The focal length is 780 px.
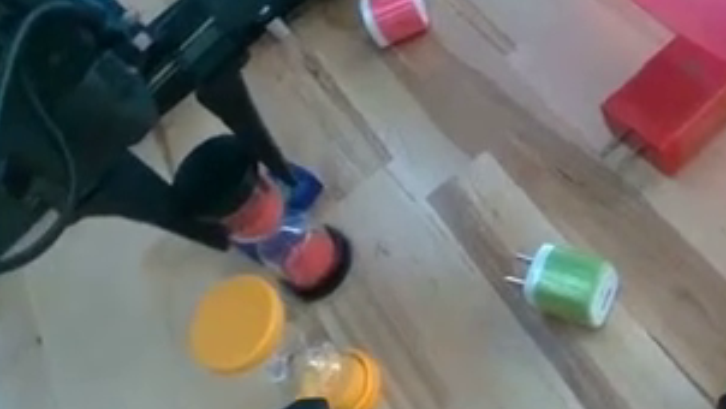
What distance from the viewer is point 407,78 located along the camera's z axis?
50.6 centimetres

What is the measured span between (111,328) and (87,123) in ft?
0.845

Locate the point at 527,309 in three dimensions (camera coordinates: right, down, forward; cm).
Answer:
(8.3, 5.2, 38.1)

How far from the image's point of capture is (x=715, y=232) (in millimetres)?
352

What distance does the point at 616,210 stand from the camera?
0.384m

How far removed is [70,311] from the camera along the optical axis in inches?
21.67

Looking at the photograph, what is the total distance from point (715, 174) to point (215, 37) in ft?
0.787

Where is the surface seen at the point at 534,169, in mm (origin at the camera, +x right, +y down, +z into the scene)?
(95, -19, 422)

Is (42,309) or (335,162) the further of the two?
(42,309)

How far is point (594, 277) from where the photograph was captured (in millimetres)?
341

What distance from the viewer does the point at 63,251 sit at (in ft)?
1.929

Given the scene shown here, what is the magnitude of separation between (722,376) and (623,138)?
0.136 metres

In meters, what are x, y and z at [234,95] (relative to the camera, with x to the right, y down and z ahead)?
(-0.055, -0.047, 0.362)

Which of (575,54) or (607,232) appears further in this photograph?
(575,54)

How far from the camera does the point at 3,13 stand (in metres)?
0.316

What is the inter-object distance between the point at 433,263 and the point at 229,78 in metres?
0.146

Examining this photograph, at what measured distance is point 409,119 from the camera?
487mm

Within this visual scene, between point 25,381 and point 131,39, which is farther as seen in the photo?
point 25,381

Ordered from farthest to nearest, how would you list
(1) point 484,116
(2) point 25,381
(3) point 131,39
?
(2) point 25,381 → (1) point 484,116 → (3) point 131,39

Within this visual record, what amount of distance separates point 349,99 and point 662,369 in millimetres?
275

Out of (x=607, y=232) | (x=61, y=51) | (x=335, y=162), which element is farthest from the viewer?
(x=335, y=162)

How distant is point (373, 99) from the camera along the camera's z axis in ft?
1.675

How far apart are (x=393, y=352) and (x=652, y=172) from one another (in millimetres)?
164
